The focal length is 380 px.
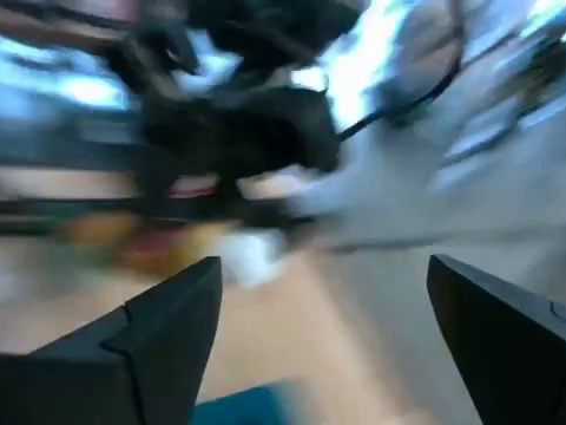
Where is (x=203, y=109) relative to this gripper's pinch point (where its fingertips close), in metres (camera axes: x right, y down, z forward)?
(-0.062, -0.078, 0.118)

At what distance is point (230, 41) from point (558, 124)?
3874 mm

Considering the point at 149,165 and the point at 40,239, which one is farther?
the point at 40,239

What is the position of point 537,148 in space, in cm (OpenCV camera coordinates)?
(225.1, -56.9, 327.4)

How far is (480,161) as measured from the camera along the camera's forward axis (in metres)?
3.453

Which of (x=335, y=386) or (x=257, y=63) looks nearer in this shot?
(x=257, y=63)

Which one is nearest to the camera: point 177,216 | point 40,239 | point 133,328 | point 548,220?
point 133,328

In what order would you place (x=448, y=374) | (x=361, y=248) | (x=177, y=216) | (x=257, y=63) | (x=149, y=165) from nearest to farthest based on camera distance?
(x=149, y=165) < (x=177, y=216) < (x=257, y=63) < (x=448, y=374) < (x=361, y=248)

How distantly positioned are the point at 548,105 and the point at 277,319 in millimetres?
3600

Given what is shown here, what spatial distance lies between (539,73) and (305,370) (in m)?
3.638

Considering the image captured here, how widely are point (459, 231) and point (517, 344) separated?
10.074ft

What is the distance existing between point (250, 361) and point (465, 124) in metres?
3.506

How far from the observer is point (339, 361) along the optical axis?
66.5cm

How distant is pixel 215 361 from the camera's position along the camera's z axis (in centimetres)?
58.7

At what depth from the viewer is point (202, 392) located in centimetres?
54.4

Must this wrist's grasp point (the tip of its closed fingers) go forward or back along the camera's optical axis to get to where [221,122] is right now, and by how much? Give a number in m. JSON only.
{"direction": "forward", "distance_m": 0.124}

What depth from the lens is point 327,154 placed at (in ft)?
0.808

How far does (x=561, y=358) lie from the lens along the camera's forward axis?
0.060m

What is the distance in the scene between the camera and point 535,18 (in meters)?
3.015

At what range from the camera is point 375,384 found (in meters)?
0.654

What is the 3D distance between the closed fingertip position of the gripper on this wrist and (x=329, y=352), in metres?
0.613

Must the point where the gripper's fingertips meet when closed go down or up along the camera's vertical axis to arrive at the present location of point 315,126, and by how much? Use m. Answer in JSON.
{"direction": "up", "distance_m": 0.071}

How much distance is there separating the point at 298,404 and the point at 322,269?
33.1 centimetres

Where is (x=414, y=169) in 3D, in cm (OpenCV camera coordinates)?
(117.2, -38.4, 336.4)

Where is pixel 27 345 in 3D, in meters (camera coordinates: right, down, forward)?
(-0.334, 0.174, 0.513)

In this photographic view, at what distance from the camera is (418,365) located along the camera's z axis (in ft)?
6.012

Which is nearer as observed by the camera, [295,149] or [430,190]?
[295,149]
